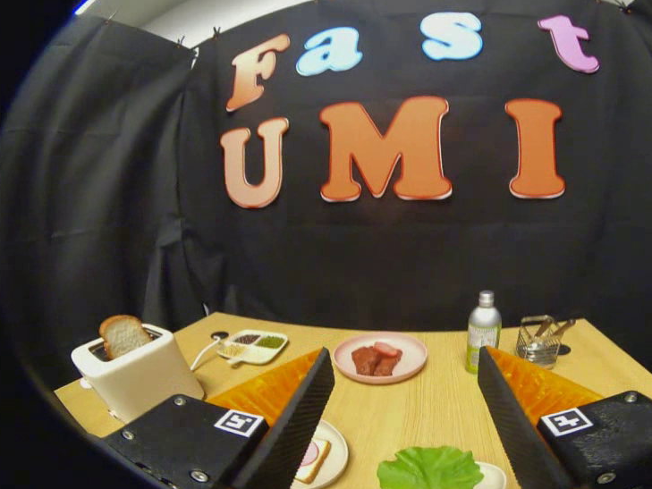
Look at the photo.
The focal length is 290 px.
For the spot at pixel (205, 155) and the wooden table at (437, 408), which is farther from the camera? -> The spot at pixel (205, 155), by depth.
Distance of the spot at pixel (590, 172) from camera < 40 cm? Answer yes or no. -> No
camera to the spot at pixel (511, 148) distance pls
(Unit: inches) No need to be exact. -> The spot at pixel (511, 148) sits about 24 in away.
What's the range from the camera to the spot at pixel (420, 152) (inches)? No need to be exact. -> It's roughly 28 in from the lens.
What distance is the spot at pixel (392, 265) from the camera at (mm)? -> Roughly 800 mm from the viewpoint.
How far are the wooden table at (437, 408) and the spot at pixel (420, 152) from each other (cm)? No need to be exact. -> Around 69 cm.
